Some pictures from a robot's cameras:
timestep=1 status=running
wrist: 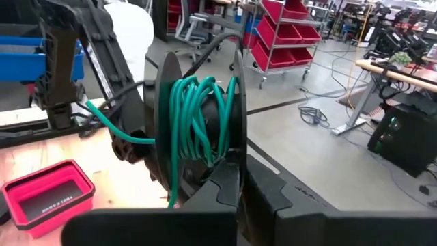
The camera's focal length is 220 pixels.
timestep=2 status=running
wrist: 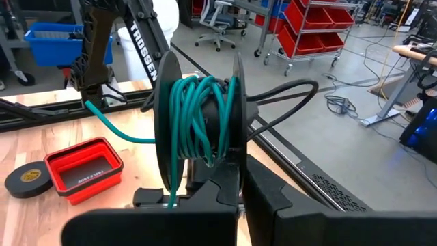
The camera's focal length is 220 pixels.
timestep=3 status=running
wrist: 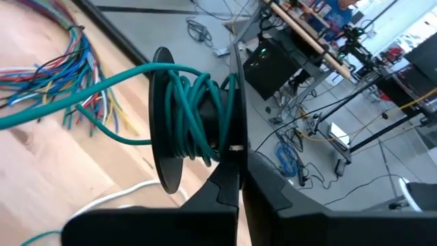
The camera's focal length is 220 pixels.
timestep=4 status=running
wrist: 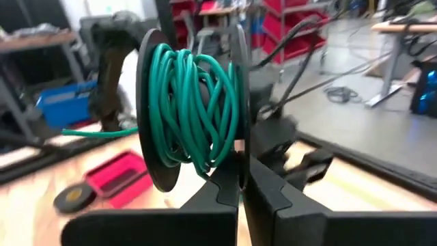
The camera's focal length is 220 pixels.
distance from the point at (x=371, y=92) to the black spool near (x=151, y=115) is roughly 3.01 m
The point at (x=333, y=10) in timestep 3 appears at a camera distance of 2.03 m.
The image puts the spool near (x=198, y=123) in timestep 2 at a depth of 0.12 m.
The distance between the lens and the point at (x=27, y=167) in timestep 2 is 0.44 m.
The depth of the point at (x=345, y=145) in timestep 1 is 2.21 m.
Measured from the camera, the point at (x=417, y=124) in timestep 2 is 1.95 m away.
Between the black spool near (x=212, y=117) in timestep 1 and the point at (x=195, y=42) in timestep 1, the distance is 3.72 m.
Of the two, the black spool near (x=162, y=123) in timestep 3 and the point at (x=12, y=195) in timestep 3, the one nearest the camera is the black spool near (x=162, y=123) in timestep 3.
